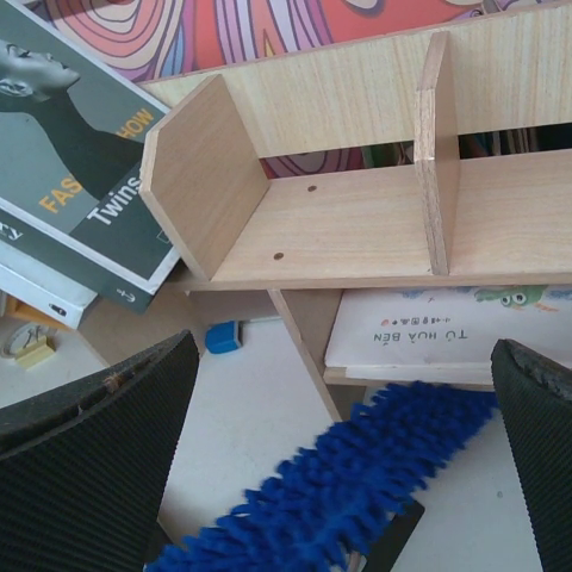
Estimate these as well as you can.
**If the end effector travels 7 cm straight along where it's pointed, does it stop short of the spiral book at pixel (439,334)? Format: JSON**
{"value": true}

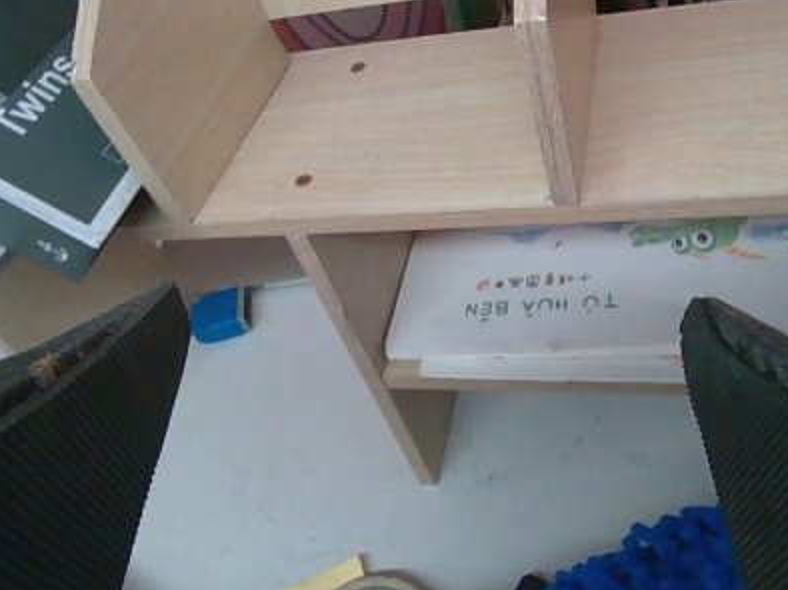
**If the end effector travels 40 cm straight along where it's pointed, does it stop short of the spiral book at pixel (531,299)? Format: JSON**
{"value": false}

